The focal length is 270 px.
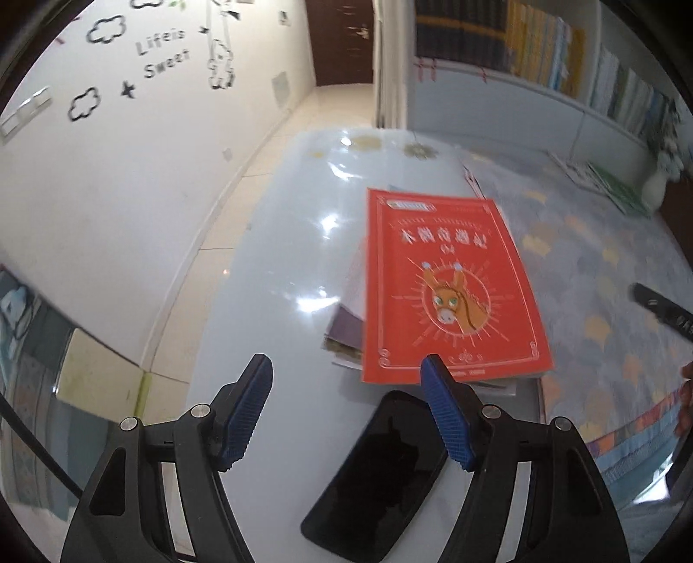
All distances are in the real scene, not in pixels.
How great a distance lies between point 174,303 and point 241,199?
83.2 cm

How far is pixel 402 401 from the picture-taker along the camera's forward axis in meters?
0.207

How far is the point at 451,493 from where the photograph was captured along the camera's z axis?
16.1cm

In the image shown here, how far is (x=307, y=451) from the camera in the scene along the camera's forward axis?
0.194 m

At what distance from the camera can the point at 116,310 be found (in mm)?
806

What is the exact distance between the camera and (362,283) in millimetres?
238

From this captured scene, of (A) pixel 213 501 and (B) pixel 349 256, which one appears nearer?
(A) pixel 213 501

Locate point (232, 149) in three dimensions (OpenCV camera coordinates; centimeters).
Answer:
(-79.5, -100.5, 159.4)

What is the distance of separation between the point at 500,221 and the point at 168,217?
4.516ft

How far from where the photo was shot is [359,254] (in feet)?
0.855

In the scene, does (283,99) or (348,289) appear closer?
(348,289)

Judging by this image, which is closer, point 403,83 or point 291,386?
point 291,386

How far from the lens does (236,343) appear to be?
0.258 meters

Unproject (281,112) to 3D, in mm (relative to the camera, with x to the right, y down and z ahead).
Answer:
(-671, -1904, 2354)

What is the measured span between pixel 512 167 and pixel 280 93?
273.8 centimetres

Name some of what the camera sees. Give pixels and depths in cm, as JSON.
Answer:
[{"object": "red book", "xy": [450, 285], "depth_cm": 23.2}]

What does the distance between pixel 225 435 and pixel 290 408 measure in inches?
6.52

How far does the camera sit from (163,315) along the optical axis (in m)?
1.100
